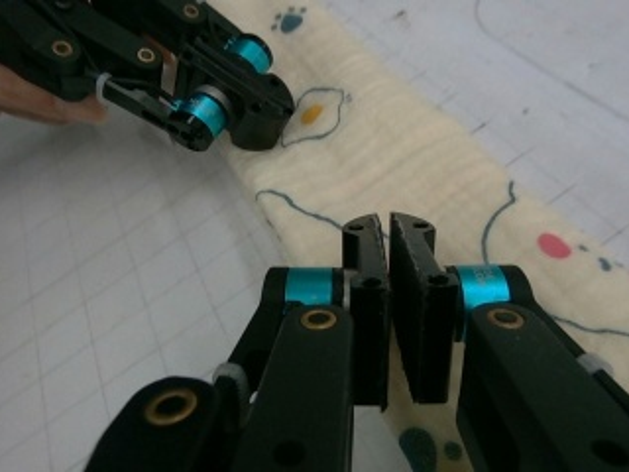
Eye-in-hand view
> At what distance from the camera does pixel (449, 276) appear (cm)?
Approximately 7 cm.
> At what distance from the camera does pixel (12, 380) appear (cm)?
Somewhere near 17 cm.
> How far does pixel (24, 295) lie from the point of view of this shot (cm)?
Its depth is about 19 cm.
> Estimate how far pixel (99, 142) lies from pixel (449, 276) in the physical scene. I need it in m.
Best guess: 0.21 m.
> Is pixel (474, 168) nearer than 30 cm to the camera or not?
yes
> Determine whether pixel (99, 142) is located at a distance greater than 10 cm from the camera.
yes
